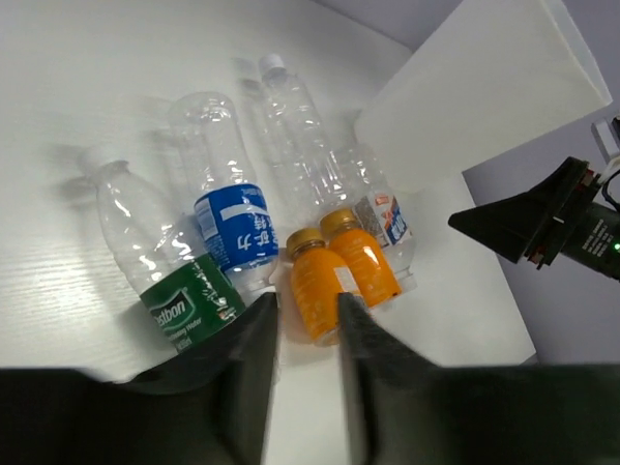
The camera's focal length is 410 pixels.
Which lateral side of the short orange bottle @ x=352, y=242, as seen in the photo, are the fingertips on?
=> left
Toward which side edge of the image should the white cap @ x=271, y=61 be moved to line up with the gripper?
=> right
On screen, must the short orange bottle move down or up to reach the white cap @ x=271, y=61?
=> up
